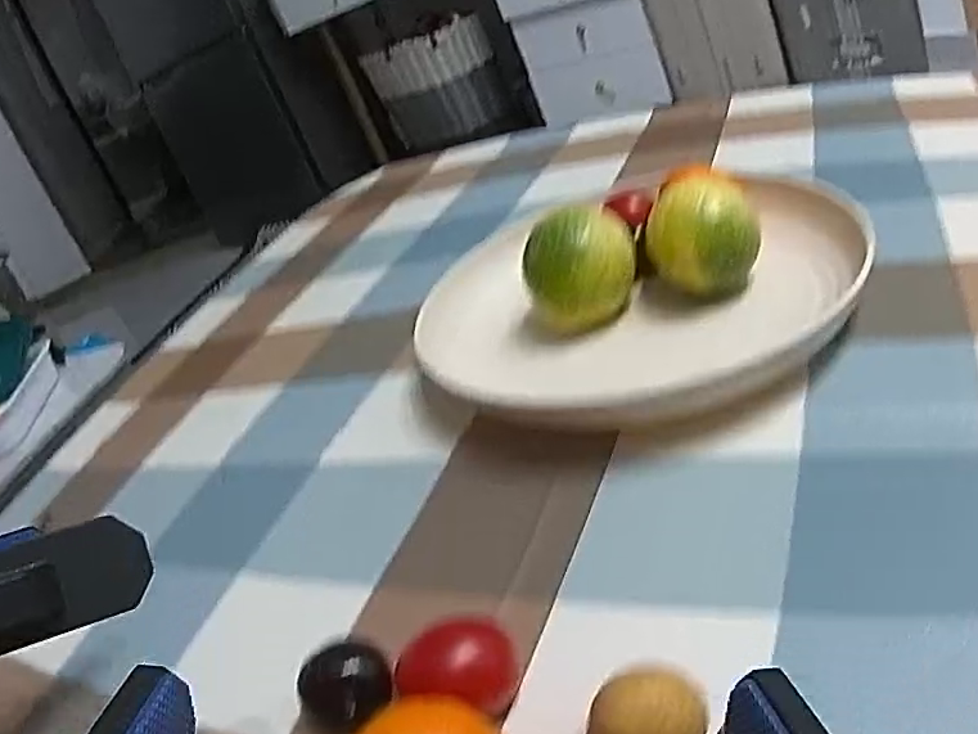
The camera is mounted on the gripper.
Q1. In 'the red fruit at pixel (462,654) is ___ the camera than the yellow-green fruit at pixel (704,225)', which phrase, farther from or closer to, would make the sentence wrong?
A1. Farther from

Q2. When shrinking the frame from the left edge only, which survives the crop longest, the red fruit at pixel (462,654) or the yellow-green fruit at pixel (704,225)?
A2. The yellow-green fruit

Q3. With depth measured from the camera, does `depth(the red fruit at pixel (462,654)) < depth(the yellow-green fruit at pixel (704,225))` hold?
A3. Yes

